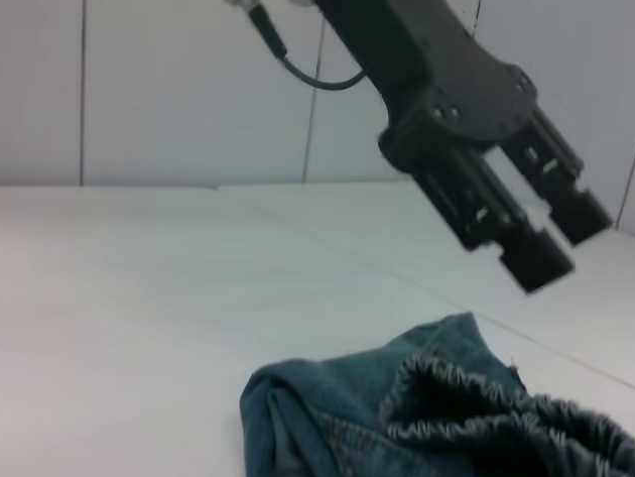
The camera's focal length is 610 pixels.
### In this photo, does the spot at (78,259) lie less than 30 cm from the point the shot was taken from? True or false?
False.

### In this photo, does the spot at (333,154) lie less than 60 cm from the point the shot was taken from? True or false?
False.

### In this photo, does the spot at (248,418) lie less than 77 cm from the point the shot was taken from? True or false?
True.

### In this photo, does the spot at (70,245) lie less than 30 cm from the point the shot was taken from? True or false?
False.

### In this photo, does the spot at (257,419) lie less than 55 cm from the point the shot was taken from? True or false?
True.

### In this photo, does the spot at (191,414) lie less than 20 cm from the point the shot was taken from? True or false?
False.

